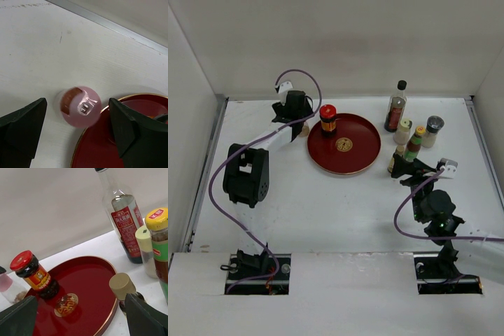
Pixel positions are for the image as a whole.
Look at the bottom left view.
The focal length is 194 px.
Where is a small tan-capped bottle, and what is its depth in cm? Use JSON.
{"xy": [123, 287], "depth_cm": 23.8}
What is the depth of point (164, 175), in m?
0.53
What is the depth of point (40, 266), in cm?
49.8
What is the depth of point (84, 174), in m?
0.54
